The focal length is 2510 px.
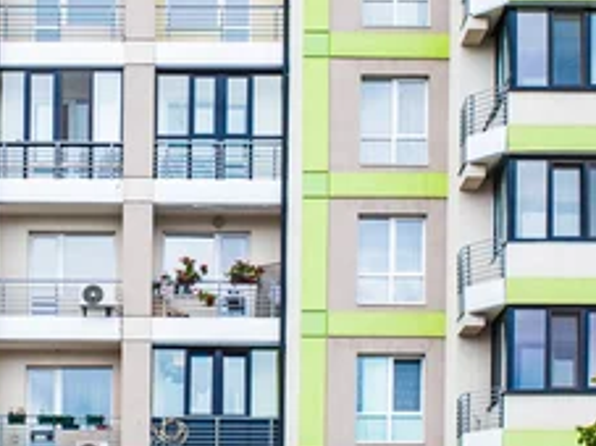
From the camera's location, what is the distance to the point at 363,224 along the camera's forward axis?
45.7m

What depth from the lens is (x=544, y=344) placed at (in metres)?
42.6

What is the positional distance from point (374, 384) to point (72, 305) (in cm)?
570

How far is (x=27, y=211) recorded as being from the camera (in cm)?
4581

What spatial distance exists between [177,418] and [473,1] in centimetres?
918

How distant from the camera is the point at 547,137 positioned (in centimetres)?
4299

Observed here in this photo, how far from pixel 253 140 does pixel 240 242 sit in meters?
1.94

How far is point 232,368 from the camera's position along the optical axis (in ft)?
150

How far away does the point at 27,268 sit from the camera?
4609 cm

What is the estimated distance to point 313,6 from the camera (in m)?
45.8

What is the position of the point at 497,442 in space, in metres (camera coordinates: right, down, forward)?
(3.34, 3.68, 42.40)

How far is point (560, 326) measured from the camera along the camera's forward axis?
4278 centimetres

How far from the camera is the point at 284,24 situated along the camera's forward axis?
46.1 m

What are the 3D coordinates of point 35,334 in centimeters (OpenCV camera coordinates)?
(-473, 201, 4513)

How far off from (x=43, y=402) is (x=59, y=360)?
32.5 inches

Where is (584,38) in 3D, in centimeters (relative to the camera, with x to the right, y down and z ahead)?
(489, -317, 4338)

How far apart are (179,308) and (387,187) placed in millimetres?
4383

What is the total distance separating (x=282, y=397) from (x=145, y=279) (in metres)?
3.25
